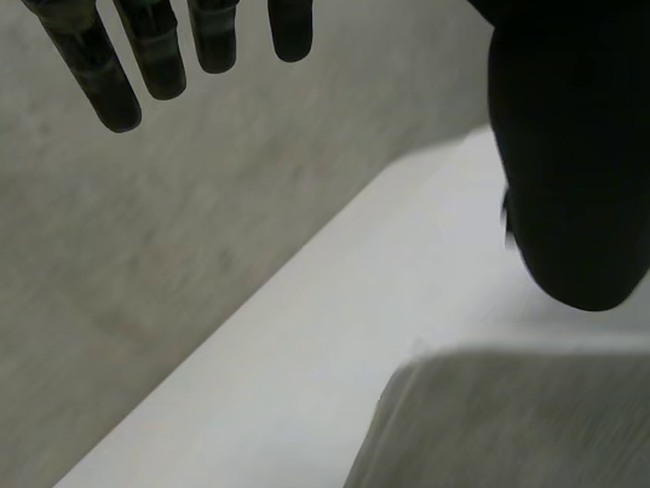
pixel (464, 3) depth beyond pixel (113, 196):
60.6 centimeters
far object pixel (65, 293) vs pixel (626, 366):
pixel (65, 293)
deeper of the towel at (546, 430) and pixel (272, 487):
pixel (272, 487)
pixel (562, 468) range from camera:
25.8 centimeters
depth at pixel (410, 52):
106.0 centimeters
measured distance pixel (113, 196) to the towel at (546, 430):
55.8 centimeters
